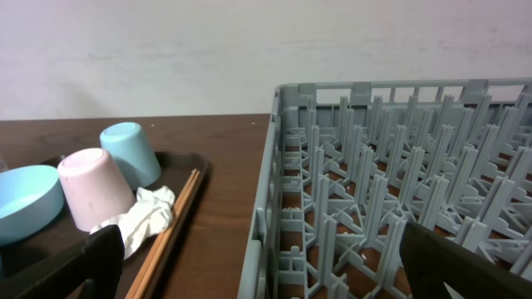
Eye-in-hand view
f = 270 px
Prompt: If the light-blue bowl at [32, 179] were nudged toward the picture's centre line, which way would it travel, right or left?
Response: right

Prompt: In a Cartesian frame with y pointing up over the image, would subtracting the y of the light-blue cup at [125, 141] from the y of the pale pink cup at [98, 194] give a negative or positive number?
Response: negative

